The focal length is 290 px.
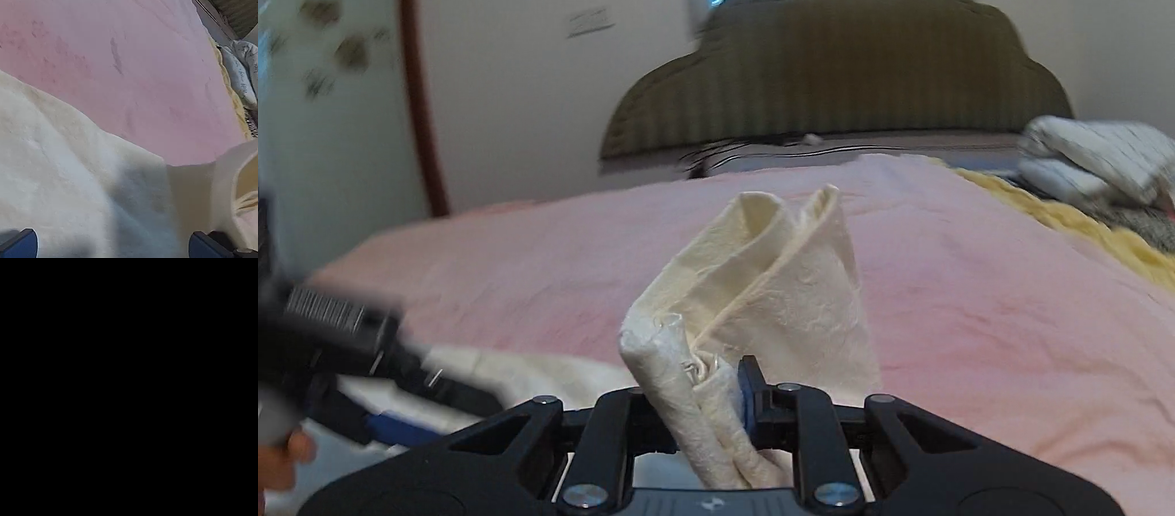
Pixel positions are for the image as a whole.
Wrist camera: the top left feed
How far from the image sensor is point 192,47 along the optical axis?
0.616m

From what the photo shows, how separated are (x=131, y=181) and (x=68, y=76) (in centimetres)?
10.6

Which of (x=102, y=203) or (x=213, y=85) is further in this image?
(x=213, y=85)

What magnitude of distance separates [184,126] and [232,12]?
1851 mm

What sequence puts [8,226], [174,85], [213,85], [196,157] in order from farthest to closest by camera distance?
[213,85]
[174,85]
[196,157]
[8,226]

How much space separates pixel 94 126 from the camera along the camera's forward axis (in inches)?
8.77

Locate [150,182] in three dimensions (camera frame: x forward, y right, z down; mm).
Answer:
(255, 19, 48)

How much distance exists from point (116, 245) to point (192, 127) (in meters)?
0.265

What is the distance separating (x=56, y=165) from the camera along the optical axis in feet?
0.580

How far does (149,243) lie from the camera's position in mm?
218

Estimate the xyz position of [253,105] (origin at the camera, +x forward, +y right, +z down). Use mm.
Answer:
(965, 444, -93)

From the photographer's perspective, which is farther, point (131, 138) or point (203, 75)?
point (203, 75)

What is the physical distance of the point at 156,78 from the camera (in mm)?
391

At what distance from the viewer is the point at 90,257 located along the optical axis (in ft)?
0.547

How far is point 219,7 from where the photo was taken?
183.8 centimetres

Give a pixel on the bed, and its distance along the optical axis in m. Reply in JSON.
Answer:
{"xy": [43, 3], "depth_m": 0.263}

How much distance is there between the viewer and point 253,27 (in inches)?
81.38

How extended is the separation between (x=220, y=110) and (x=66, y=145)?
1.514 ft
